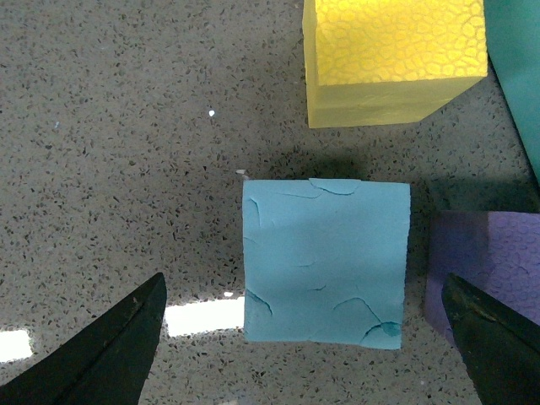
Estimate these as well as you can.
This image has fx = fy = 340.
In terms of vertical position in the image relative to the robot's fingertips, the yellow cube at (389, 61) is further up.
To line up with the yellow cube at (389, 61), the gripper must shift right.
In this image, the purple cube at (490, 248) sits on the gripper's right.
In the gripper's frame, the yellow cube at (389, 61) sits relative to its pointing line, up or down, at 2.2 inches up.
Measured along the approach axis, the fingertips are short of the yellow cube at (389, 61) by 1.8 inches.
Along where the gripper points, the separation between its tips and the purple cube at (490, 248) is 0.6 inches.
